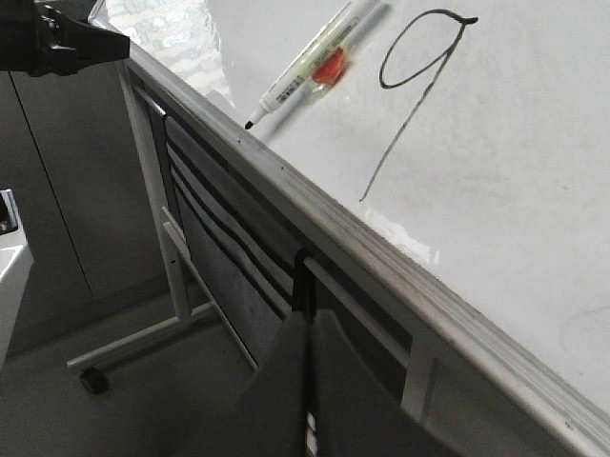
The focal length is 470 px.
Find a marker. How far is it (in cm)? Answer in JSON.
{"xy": [314, 63], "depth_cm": 32.8}
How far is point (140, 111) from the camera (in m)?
0.87
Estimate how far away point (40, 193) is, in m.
1.05
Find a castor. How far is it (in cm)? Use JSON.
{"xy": [92, 382], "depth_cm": 121.1}
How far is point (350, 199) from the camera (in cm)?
29.2
